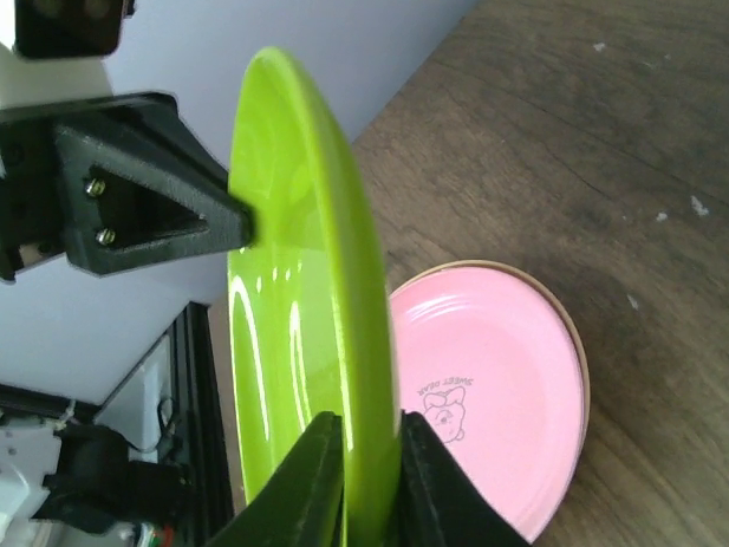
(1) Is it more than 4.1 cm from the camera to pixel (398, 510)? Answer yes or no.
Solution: Yes
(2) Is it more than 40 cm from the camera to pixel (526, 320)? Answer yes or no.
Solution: No
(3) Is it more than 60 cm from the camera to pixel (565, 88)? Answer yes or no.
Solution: No
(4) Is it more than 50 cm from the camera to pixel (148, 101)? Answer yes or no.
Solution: No
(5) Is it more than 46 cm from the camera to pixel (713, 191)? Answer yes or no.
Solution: No
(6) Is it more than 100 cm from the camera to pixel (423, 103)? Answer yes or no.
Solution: No
